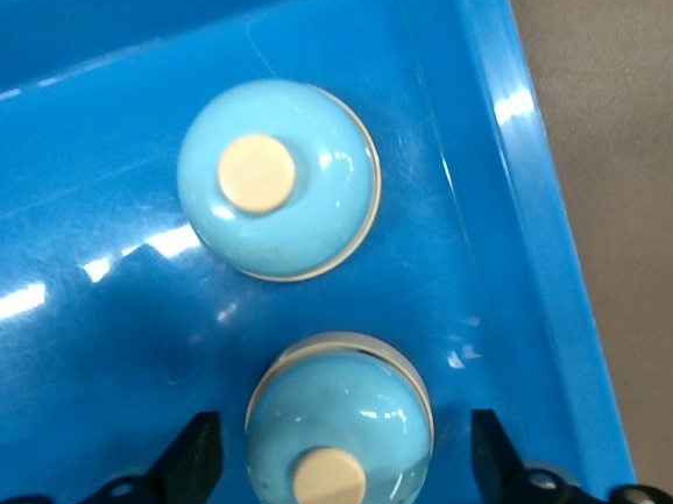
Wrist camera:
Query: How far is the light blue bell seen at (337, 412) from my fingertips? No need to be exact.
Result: 0.04 m
